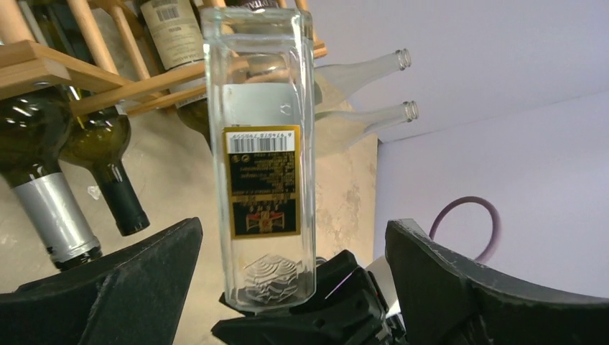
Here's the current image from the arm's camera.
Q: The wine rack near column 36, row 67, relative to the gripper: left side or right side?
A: left
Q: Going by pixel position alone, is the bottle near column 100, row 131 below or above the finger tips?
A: above
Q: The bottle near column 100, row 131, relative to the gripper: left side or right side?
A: left
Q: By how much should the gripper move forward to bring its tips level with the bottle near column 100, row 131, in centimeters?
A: 14.4
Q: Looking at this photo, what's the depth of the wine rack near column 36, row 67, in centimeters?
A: 15.0
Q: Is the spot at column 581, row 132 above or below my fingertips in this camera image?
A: above
